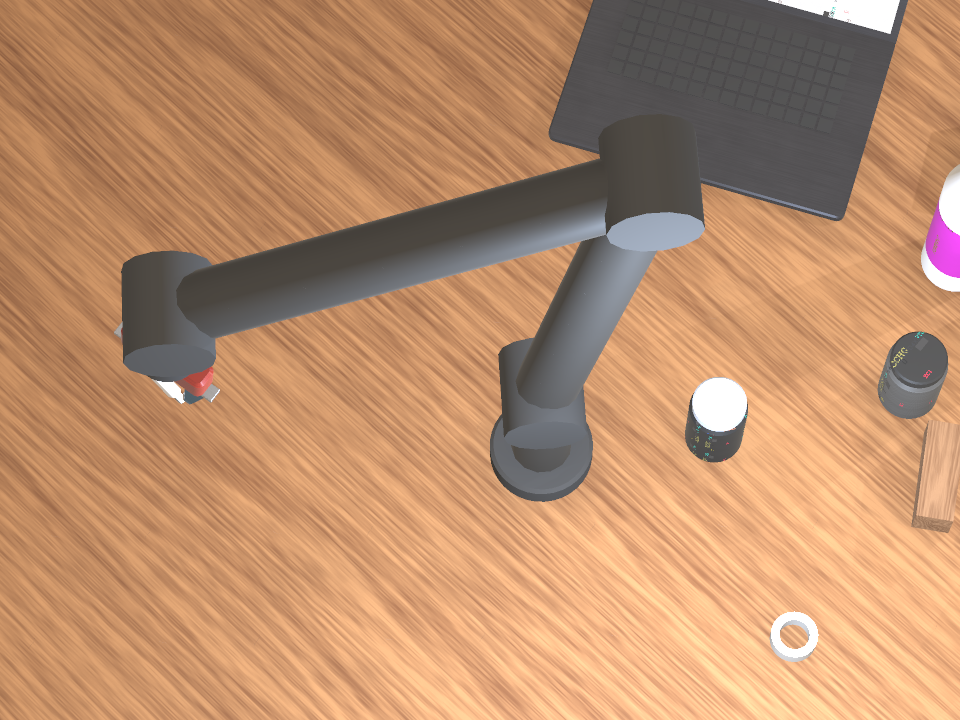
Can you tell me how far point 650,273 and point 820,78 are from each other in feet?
1.003

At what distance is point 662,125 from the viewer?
2.525 metres

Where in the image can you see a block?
(937, 477)

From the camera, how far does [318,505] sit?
125.84 inches

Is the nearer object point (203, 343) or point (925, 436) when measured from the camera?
point (203, 343)

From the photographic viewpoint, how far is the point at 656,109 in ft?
10.974

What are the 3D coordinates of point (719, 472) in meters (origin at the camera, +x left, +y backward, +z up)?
(-0.260, -3.204, -0.122)

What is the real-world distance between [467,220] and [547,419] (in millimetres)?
444

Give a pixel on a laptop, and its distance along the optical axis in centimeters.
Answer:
(741, 87), 335.3 centimeters

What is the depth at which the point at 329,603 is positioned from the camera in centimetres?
315.7

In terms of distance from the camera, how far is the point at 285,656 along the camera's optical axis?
313.8 cm

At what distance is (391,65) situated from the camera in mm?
3382

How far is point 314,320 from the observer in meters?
3.272

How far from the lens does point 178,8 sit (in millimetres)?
3411

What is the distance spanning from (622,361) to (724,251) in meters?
0.175

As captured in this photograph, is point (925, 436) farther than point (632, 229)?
Yes

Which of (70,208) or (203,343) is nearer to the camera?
(203,343)

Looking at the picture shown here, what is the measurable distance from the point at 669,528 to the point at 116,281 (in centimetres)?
67.6

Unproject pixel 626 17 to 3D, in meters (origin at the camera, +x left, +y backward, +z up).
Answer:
(-0.168, -3.385, 0.393)
